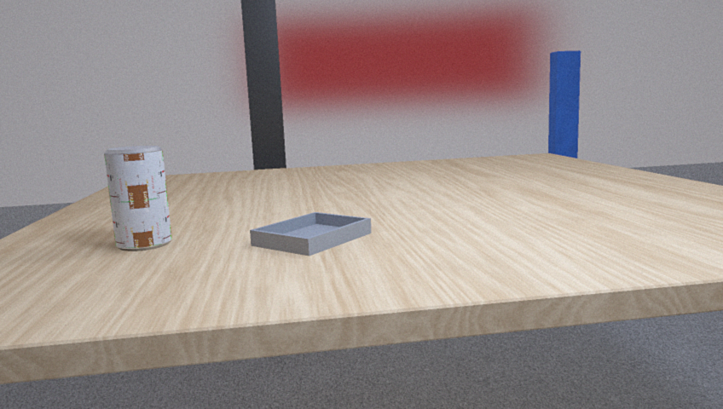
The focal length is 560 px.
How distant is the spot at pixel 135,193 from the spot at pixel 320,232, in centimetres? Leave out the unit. 22.5
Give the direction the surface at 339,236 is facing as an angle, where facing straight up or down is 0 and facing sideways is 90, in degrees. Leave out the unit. 90
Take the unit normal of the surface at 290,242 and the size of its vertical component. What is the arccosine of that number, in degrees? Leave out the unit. 90
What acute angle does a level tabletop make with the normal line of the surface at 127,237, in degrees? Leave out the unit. 0
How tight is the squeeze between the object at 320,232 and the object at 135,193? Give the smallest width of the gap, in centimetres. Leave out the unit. 10.8
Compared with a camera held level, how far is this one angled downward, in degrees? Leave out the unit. 11
